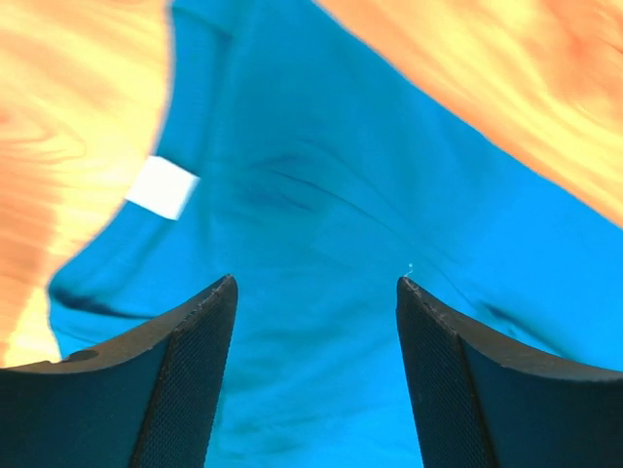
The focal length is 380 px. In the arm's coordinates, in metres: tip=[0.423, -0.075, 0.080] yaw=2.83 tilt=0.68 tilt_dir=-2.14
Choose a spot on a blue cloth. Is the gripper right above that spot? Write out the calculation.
Blue cloth: pixel (343, 179)
Going straight down, the gripper lands at: (291, 248)
Offset right in the image: about 0.029 m
Offset up in the image: about 0.039 m
Image right, in the arm's axes = (cos(yaw), sin(yaw)) = (cos(2.83), sin(2.83)) = (-0.952, 0.307)
Image up, in the arm's axes = (-sin(yaw), cos(yaw)) = (-0.307, -0.952)
Move = offset right * image right + offset up * image up = 0.029 * (-0.952, 0.307) + 0.039 * (-0.307, -0.952) = (-0.040, -0.028) m
New position = tip + move = (0.423, -0.075) + (-0.040, -0.028) = (0.383, -0.103) m
Distance to move = sqrt((-0.040)^2 + (-0.028)^2) = 0.049 m
Lined up (within 0.02 m)? 0.049 >= 0.02, so no
